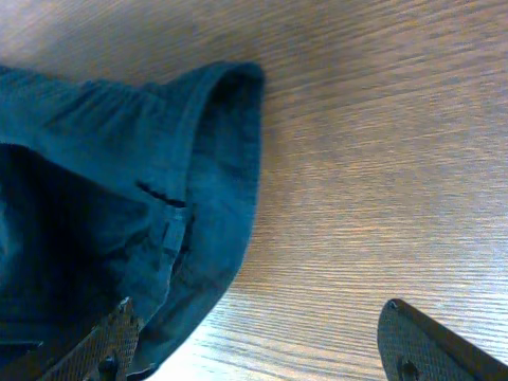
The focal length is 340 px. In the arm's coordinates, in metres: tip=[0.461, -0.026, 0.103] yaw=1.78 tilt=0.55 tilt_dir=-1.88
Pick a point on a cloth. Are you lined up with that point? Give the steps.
Cloth: pixel (71, 151)
Where the gripper would land: (352, 223)
Offset right in the image ≈ -0.167 m
Offset up in the image ≈ 0.036 m
Image right, in the arm's axes = (cos(yaw), sin(yaw)) = (cos(1.78), sin(1.78)) = (-0.208, 0.978)
Image up, in the arm's axes = (-sin(yaw), cos(yaw)) = (-0.978, -0.208)
Move = offset right · image right + offset up · image up = -0.167 · (-0.208, 0.978) + 0.036 · (-0.978, -0.208) = (0.000, -0.171) m
New position = tip + move = (0.461, -0.026) + (0.000, -0.171) = (0.461, -0.197) m
Distance to move = √(0.000² + (-0.171)²) = 0.171 m
Lined up (within 0.02 m)? 0.171 ≥ 0.02, so no
